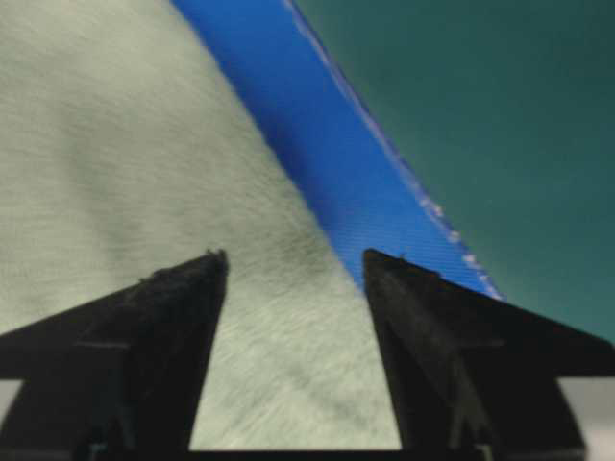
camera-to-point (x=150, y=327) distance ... 8.5cm
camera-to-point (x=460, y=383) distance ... 7.5cm
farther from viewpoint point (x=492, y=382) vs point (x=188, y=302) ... Point (x=188, y=302)
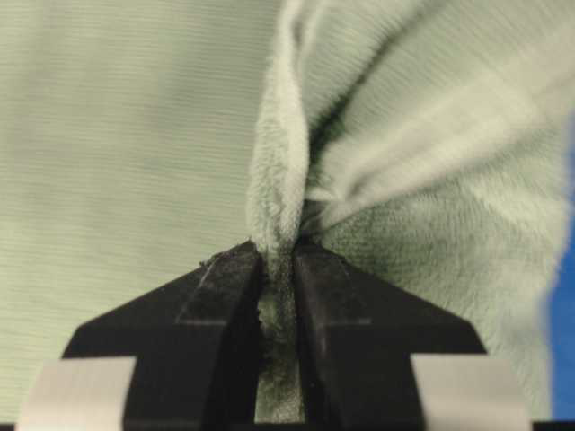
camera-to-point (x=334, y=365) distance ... 7.8cm
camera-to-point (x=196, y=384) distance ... 7.7cm
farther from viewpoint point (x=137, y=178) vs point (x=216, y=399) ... Point (x=137, y=178)
